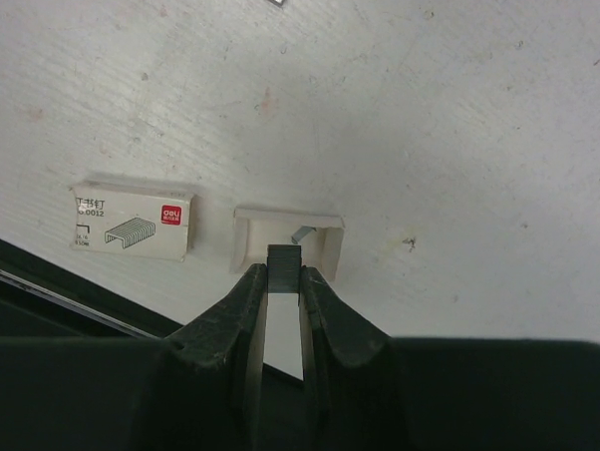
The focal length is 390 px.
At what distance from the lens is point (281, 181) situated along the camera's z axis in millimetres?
186

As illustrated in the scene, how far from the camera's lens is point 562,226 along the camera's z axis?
0.207m

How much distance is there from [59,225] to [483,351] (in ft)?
0.668

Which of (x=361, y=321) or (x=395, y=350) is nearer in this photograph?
(x=395, y=350)

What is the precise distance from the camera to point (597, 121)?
18.6 centimetres

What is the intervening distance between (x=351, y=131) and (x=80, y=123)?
12.1 cm

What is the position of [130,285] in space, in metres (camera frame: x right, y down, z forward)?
(-0.089, 0.032, 0.203)

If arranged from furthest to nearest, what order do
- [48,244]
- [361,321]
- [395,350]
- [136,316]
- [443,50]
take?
[136,316] → [48,244] → [443,50] → [361,321] → [395,350]

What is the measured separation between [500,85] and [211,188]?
0.458 feet

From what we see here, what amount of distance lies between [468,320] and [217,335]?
190mm

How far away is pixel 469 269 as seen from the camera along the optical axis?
0.214 meters

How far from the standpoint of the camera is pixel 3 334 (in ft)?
0.695

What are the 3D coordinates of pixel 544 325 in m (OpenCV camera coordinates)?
(0.145, 0.059, 0.233)

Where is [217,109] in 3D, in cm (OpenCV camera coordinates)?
(-3.6, -5.1, 17.1)

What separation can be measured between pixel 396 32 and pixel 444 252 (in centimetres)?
11.1

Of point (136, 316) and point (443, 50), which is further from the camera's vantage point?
point (136, 316)

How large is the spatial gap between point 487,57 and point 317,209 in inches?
3.97

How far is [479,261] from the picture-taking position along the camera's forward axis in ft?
0.696

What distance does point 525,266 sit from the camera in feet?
0.708

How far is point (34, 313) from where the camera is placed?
0.209 meters

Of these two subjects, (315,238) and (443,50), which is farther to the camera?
(315,238)

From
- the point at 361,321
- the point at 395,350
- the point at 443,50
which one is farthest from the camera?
the point at 443,50

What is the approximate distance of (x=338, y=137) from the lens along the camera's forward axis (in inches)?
7.09
